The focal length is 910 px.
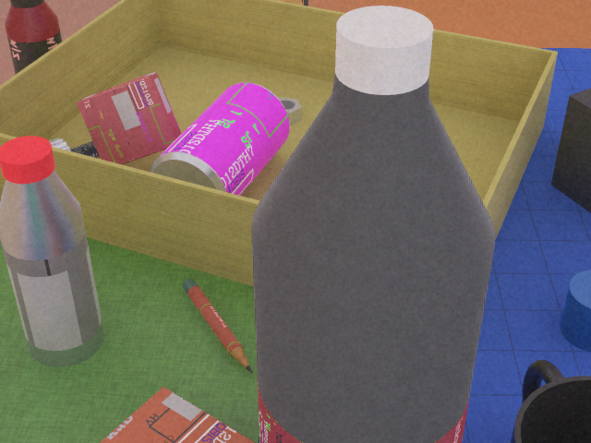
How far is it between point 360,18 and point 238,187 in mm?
406

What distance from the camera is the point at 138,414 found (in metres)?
0.517

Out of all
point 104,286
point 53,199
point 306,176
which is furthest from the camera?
point 104,286

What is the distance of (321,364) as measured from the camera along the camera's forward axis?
0.316 m

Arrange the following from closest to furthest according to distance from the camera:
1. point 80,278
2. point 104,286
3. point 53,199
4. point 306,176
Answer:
point 306,176
point 53,199
point 80,278
point 104,286

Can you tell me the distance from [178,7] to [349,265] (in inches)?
26.23

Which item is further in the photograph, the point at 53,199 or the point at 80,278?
the point at 80,278

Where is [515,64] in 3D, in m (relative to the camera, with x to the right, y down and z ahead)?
(0.192, -0.137, 0.791)

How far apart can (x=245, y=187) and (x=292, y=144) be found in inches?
4.20

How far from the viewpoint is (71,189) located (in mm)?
670

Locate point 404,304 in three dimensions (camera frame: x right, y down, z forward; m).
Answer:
(0.035, 0.027, 0.295)

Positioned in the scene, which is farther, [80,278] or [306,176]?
[80,278]

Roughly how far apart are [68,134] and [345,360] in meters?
0.556

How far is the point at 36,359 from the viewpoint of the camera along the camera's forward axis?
0.591 m

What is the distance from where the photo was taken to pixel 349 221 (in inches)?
11.46

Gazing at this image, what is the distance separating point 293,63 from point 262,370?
0.575 meters

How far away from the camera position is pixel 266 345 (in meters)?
0.338

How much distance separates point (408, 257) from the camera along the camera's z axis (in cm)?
29.2

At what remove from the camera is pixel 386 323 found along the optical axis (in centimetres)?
29.8

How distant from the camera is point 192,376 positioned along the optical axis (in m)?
0.581

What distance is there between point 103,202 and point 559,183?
36.4 cm

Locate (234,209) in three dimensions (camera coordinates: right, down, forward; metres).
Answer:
(-0.042, -0.008, 0.613)

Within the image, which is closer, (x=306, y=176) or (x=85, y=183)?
(x=306, y=176)
